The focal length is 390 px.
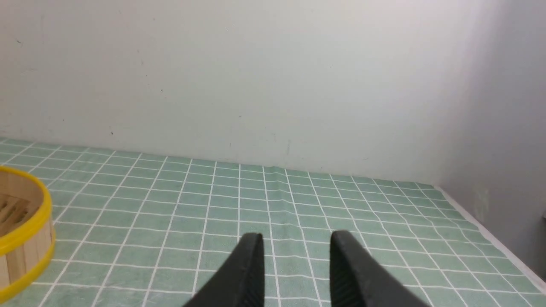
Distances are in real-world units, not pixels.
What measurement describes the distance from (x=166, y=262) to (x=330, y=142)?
435 millimetres

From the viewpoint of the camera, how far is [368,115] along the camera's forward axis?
77.9 cm

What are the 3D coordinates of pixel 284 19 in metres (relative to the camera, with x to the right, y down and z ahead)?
(0.006, -0.253, 0.695)

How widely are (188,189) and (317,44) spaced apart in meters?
0.35

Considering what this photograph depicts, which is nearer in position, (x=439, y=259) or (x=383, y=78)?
(x=439, y=259)

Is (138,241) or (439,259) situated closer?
(138,241)

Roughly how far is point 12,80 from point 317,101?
567mm

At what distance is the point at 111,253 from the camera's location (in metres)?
0.48

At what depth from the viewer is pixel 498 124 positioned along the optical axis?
0.80 metres

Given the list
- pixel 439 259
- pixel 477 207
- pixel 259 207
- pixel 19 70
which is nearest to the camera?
pixel 439 259

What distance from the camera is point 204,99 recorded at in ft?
2.45

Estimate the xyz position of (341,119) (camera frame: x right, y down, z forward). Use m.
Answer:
(0.120, -0.083, 0.780)

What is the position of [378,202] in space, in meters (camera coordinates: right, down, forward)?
(0.182, 0.078, 0.727)

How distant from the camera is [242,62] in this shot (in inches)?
28.41

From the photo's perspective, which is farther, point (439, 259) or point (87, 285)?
point (439, 259)

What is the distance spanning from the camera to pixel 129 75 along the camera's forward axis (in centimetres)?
72.0

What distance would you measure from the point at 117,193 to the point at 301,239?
299 millimetres

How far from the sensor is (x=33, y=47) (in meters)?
0.69

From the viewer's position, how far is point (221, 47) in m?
0.71

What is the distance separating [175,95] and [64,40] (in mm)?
210

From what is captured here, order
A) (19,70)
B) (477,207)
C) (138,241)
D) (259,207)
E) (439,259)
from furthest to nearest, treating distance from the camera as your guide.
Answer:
(477,207), (19,70), (259,207), (439,259), (138,241)

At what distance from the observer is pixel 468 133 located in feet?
2.64

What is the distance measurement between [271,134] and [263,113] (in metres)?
0.05
